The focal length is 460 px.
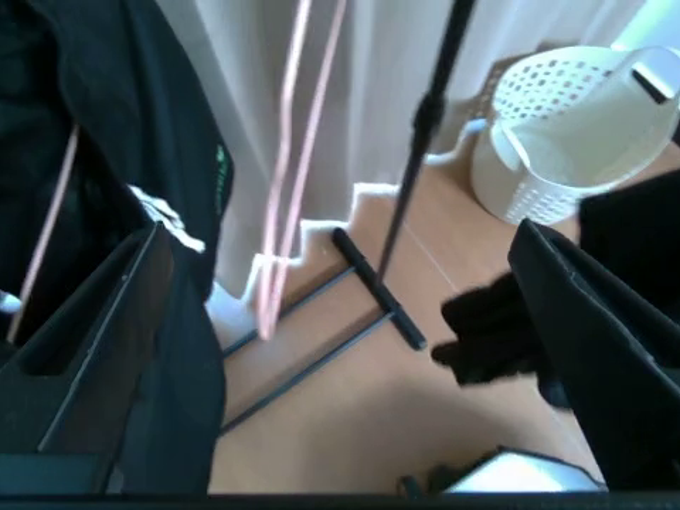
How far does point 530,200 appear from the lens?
111.9cm

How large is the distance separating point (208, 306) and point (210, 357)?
0.70 meters

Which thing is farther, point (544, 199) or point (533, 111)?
point (533, 111)

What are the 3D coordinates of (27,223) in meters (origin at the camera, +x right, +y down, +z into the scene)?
(-0.203, -0.021, 0.285)

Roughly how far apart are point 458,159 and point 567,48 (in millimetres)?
381

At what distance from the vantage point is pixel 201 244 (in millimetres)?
466

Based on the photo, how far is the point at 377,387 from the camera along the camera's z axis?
1166 mm

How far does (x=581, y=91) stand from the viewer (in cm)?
122.8

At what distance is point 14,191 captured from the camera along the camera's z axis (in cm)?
27.8

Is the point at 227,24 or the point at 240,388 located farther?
the point at 240,388

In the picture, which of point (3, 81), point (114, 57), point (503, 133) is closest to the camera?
point (3, 81)

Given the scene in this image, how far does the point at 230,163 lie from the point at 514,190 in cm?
73.6

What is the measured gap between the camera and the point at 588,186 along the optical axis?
4.065ft

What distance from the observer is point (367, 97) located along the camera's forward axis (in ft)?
2.98

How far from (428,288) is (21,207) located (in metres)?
1.06

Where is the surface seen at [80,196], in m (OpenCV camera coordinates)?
(-0.182, -0.041, 0.311)

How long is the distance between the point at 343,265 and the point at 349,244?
0.06 meters

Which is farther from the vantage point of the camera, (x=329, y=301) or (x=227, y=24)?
(x=329, y=301)

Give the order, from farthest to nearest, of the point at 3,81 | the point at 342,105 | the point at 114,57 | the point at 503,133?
1. the point at 503,133
2. the point at 342,105
3. the point at 114,57
4. the point at 3,81

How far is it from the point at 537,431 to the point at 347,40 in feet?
3.22

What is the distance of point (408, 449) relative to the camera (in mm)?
1114

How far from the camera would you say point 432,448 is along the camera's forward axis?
43.84 inches

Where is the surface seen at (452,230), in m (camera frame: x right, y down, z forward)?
(0.310, -0.069, 1.302)
